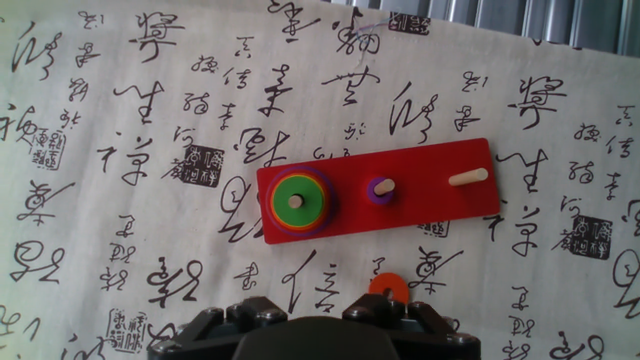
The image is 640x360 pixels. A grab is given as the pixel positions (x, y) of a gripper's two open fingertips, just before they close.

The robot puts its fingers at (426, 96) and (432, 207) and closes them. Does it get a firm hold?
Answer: No

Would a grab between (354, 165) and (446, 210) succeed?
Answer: No

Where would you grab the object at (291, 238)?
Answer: [[367, 140], [382, 243]]

